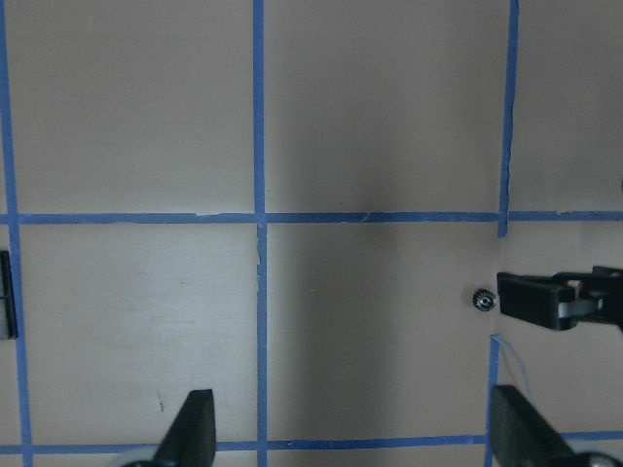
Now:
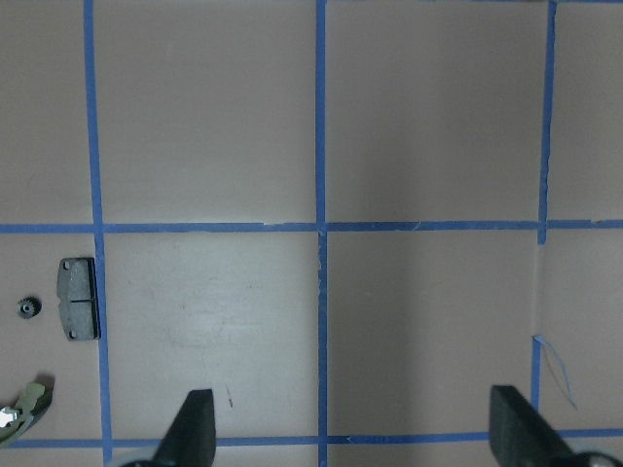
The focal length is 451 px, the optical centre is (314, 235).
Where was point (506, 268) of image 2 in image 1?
[462, 263]
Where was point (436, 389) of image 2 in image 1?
[386, 393]
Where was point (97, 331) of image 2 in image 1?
[14, 330]
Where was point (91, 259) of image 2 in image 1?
[6, 252]
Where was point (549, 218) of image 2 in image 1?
[511, 209]
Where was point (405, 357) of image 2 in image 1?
[352, 359]
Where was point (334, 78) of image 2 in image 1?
[273, 51]
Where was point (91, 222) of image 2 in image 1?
[4, 212]
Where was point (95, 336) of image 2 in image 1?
[11, 335]
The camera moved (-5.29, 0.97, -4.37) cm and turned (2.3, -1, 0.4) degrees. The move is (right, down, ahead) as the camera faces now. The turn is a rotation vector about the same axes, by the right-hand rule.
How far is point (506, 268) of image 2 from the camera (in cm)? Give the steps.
In image 1: (462, 263)
Lens distortion: small
Corrected for the turn = (462, 263) rotated by (-2.3, 1, -0.4) degrees = (472, 280)
Disparity in x = 472 − 506 = -34 px
Pixels from centre = 472 − 314 = 158 px
Depth = (focal length × move right − pixels from centre × move ahead) / disparity = (451 × (-5.29) − 158 × (-4.37)) / (-34) = (-2385.79 − (-690.46)) / (-34) = -1695.33 / (-34) = 49.9 cm
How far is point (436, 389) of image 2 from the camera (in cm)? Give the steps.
In image 1: (386, 393)
Lens distortion: small
Corrected for the turn = (386, 393) rotated by (-2.3, 1, -0.4) degrees = (396, 414)
Disparity in x = 396 − 436 = -40 px
Pixels from centre = 396 − 314 = 82 px
Depth = (focal length × move right − pixels from centre × move ahead) / disparity = (451 × (-5.29) − 82 × (-4.37)) / (-40) = (-2385.79 − (-358.34)) / (-40) = -2027.45 / (-40) = 50.7 cm
